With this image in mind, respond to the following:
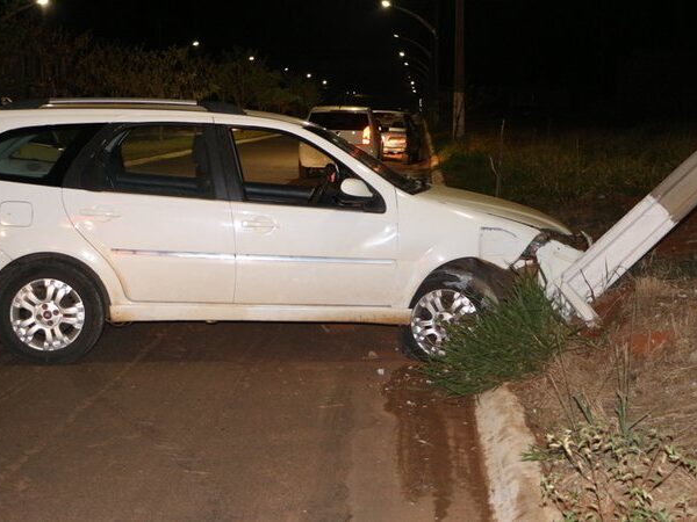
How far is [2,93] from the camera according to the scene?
42272 mm

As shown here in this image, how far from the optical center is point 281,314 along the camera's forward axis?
779cm

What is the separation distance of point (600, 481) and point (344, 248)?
323 centimetres

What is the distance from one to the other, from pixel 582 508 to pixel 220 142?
13.8 ft

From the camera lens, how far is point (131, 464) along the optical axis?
228 inches

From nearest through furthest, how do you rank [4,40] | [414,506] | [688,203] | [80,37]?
[414,506] → [688,203] → [4,40] → [80,37]

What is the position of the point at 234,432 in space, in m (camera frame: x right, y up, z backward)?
(-0.68, -1.02, -6.38)

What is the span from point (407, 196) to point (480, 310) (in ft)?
3.20

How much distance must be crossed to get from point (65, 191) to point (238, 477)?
9.67 ft

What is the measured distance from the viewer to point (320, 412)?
6.79m

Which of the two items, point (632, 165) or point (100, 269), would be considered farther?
point (632, 165)

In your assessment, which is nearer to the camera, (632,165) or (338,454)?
(338,454)

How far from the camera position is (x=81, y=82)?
4220cm

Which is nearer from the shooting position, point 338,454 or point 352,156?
point 338,454

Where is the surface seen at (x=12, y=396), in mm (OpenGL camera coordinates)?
(-2199, -885, -7015)

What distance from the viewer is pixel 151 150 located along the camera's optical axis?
3201 cm

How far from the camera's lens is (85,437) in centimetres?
622

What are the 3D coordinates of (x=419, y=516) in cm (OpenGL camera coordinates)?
(35, -124, -519)

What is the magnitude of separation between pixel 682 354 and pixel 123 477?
3.43 m

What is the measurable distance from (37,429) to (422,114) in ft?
221

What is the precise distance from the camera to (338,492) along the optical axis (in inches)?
215

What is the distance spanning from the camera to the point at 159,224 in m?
7.61

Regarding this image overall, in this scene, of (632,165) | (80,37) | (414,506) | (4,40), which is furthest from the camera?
(80,37)
